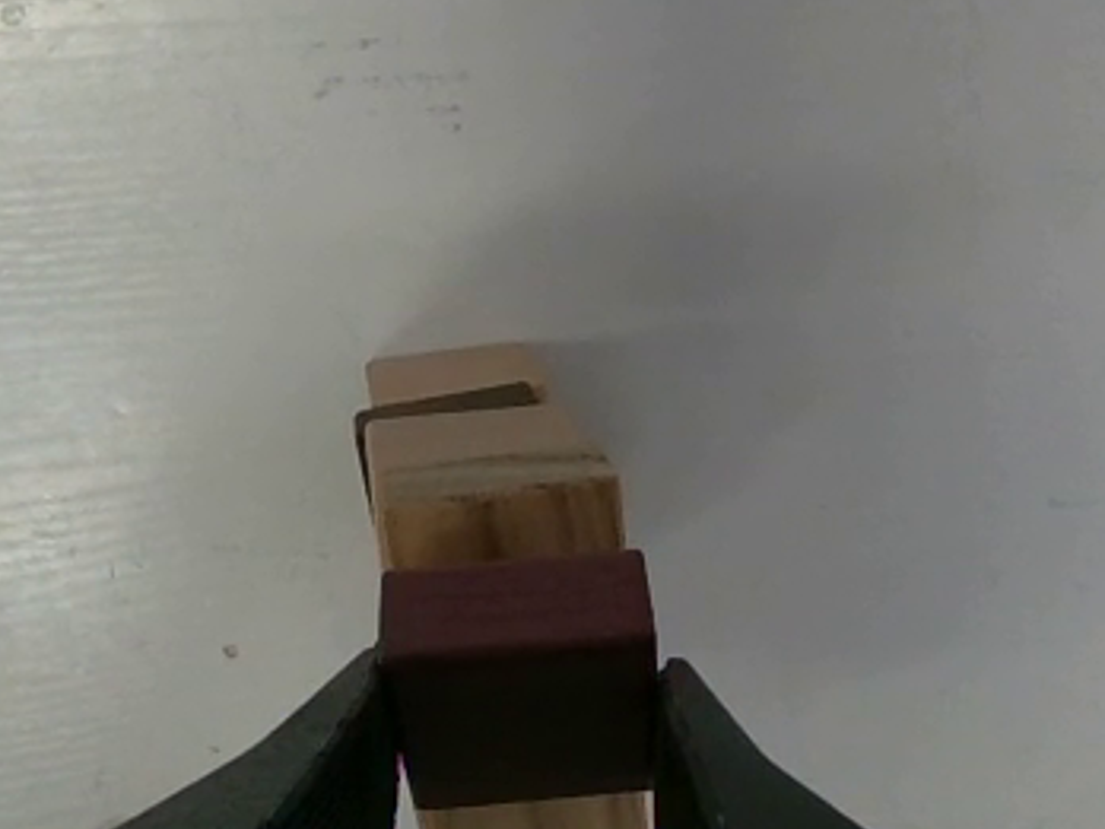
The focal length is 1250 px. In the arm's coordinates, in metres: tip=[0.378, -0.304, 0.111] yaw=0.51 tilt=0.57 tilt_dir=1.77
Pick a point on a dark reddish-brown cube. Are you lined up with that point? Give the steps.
Dark reddish-brown cube: pixel (519, 678)
Spot straight below the gripper: (524, 670)
Offset right in the picture ≈ -0.002 m
Offset up in the picture ≈ 0.006 m
Picture right, in the arm's axes = (cos(yaw), sin(yaw)) = (cos(0.51), sin(0.51)) = (0.873, 0.488)
Picture up, in the arm's axes = (-sin(yaw), cos(yaw)) = (-0.488, 0.873)
Move = offset right × picture right + offset up × picture up = -0.002 × (0.873, 0.488) + 0.006 × (-0.488, 0.873) = (-0.005, 0.004) m
Goal = tip + move = (0.378, -0.304) + (-0.005, 0.004) = (0.373, -0.300) m
Length of the move = √((-0.005)² + 0.004²) = 0.006 m
Lined up (within 0.02 m)? 0.006 < 0.02, so yes
